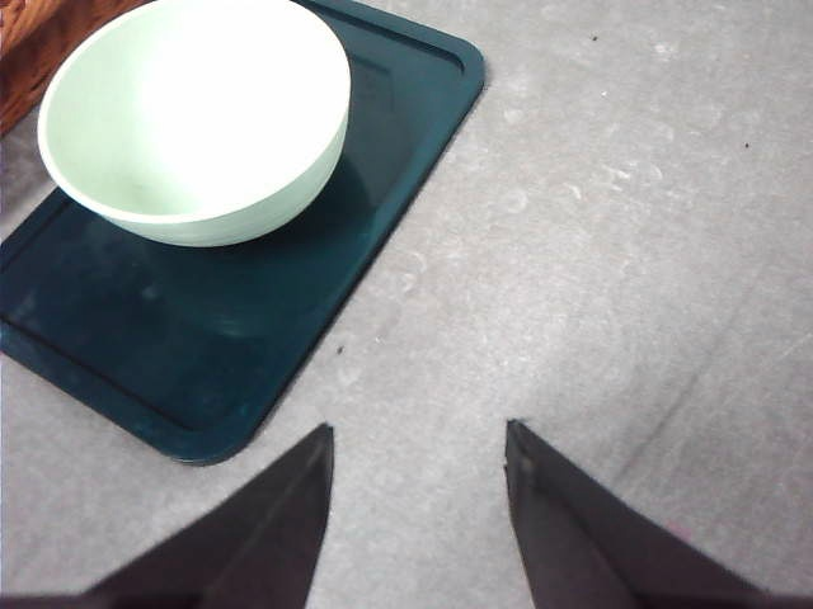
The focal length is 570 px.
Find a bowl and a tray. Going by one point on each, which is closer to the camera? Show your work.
Bowl: pixel (193, 126), depth ≈ 29.8 cm
Tray: pixel (182, 343), depth ≈ 26.2 cm
Depths: 26.2 < 29.8
Answer: tray
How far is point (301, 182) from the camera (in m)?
0.231
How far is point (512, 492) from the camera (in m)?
0.115
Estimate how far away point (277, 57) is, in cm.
28.6
